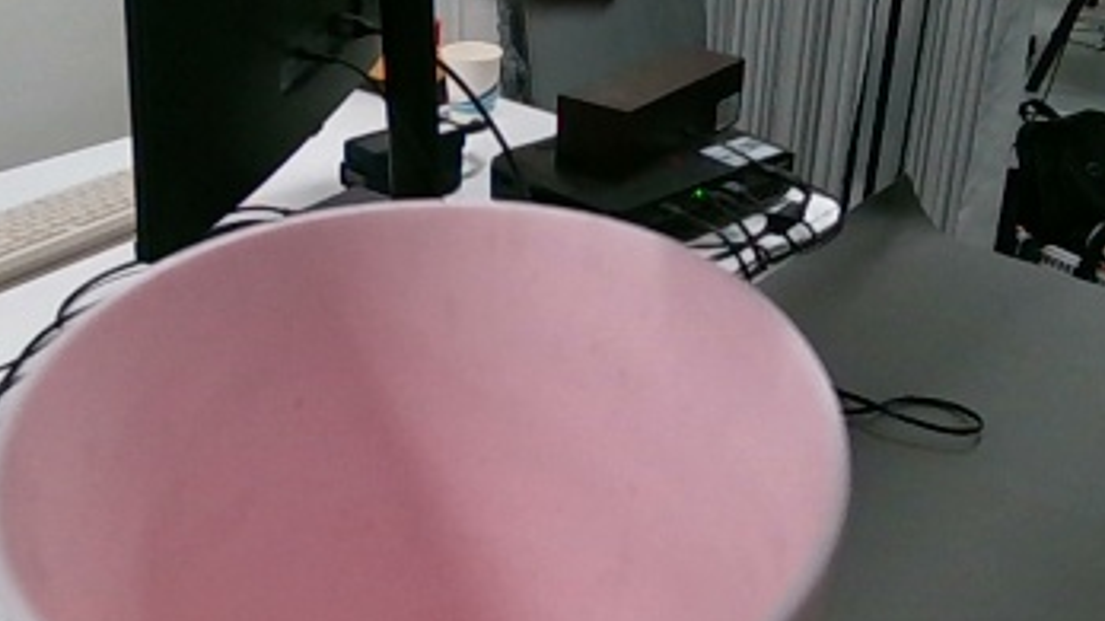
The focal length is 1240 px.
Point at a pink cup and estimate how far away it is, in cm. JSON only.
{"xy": [415, 527], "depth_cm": 15.5}
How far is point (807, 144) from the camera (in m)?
1.444
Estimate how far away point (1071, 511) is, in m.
0.790
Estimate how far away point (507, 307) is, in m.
0.142
